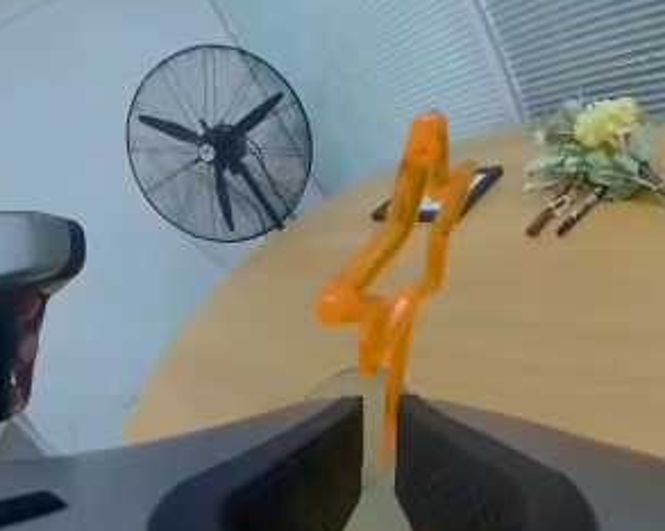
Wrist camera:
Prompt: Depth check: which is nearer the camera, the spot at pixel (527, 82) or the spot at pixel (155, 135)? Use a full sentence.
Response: Measured from the camera, the closer of the spot at pixel (527, 82) and the spot at pixel (155, 135) is the spot at pixel (527, 82).

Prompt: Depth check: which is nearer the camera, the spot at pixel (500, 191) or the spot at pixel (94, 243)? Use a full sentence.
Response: Measured from the camera, the closer of the spot at pixel (500, 191) and the spot at pixel (94, 243) is the spot at pixel (500, 191).

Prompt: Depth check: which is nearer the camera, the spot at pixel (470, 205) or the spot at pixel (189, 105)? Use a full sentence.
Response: Measured from the camera, the closer of the spot at pixel (470, 205) and the spot at pixel (189, 105) is the spot at pixel (470, 205).

